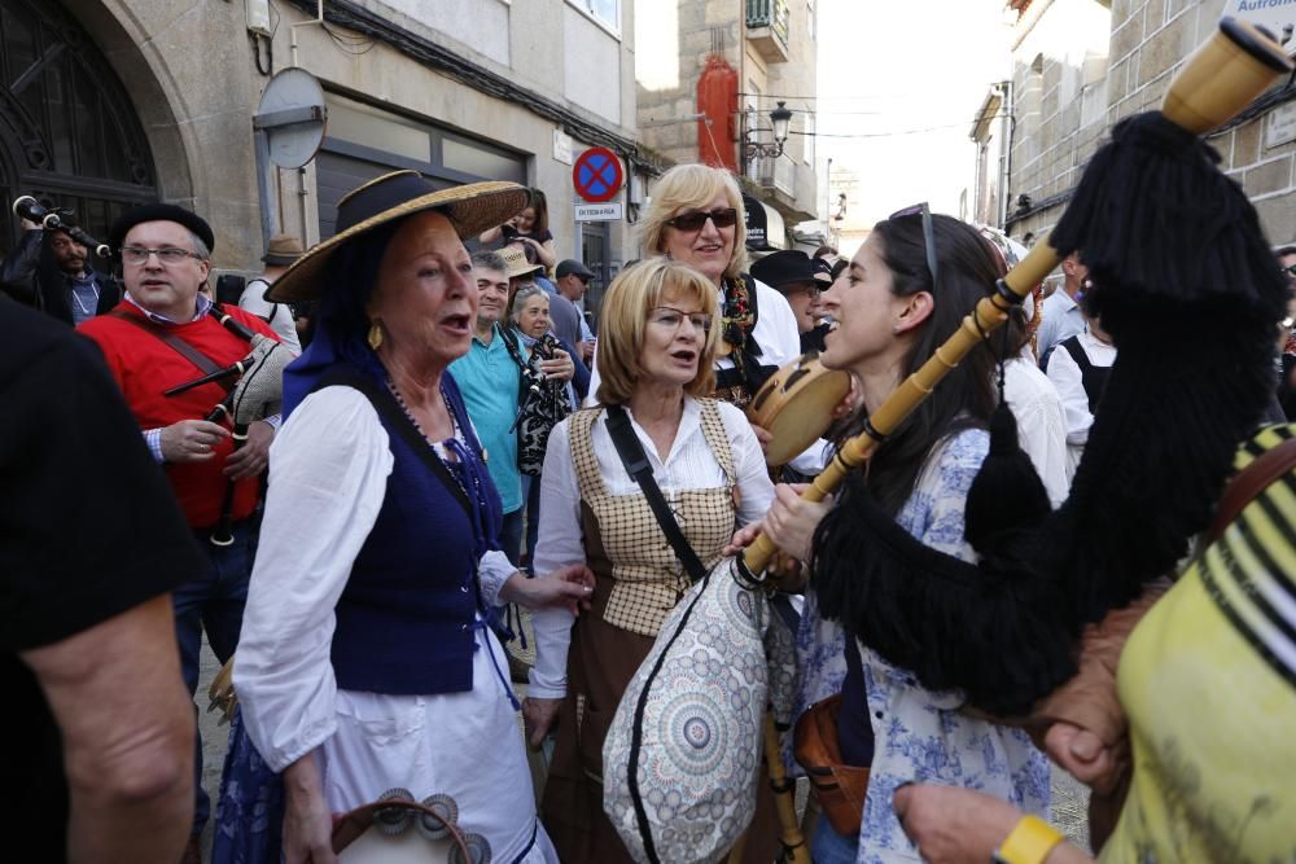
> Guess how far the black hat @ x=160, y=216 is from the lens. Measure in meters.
2.33
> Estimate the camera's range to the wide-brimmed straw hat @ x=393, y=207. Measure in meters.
1.38
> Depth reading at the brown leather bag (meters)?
1.24
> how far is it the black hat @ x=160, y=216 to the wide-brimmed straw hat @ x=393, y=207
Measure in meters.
1.28
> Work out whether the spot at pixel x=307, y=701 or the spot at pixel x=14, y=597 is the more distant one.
spot at pixel x=307, y=701
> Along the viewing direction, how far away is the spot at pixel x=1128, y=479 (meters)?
0.85
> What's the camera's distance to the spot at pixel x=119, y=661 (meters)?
0.83
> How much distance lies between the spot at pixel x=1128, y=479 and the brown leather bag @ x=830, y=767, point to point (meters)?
0.59
